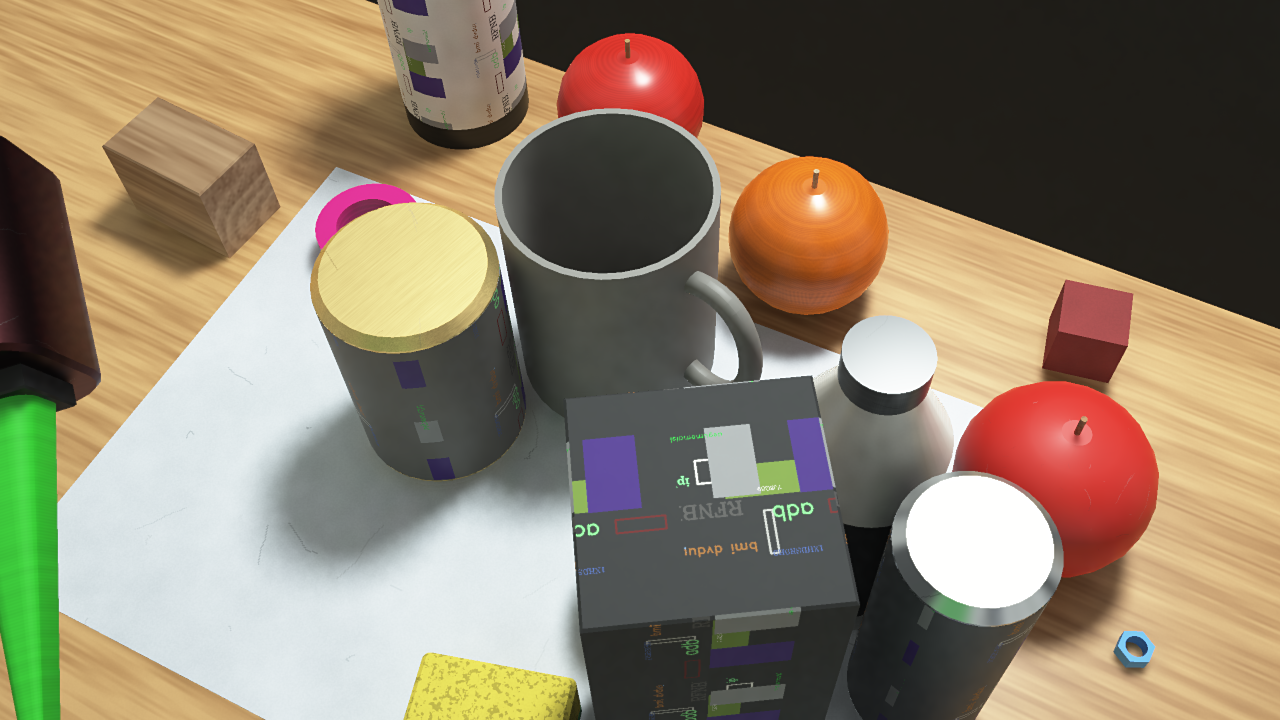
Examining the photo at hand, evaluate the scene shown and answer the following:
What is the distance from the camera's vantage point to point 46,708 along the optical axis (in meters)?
0.265

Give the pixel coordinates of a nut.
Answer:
(1138, 640)

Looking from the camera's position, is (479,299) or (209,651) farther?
(209,651)

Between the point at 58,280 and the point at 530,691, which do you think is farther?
the point at 530,691

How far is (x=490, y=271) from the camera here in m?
0.480

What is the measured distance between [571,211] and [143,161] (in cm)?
21.5

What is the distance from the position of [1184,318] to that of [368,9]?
48.2 cm

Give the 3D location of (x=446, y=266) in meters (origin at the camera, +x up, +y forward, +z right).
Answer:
(0.036, 0.480, -0.075)

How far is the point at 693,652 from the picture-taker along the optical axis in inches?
12.16

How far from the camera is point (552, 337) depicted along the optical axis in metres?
0.515

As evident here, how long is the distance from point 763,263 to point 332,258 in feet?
0.626

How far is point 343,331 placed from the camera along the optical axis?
0.466 metres

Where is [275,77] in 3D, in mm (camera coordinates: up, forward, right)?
(160, 701, -207)

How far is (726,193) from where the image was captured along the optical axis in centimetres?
64.3

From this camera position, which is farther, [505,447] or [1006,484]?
[505,447]

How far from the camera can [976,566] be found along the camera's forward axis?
1.241ft

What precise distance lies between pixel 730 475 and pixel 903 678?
155mm

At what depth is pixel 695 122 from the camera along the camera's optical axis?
24.24 inches

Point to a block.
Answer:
(193, 176)
